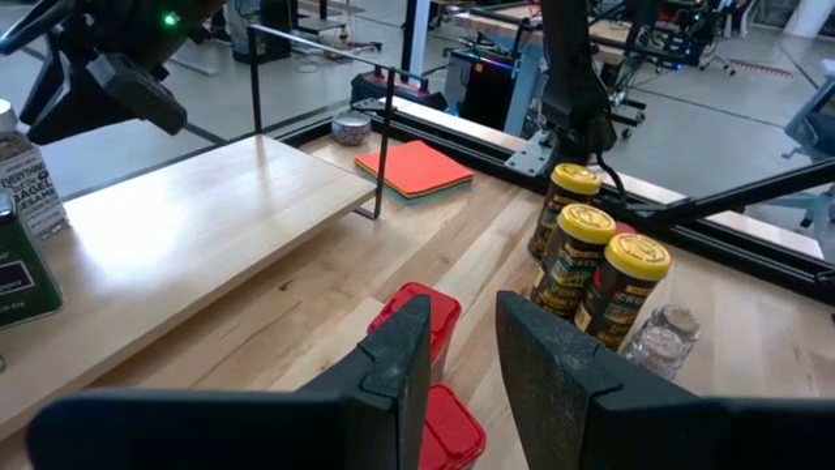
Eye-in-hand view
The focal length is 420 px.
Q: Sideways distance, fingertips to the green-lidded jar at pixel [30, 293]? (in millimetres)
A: Should be 278mm to the left.
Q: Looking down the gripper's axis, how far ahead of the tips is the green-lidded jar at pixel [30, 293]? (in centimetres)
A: 15.9cm ahead.
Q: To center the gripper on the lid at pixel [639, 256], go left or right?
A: Looks like right.
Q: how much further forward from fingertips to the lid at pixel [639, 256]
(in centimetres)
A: Around 21.6cm to go.
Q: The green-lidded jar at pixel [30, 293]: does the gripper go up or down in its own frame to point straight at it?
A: Move the gripper down.
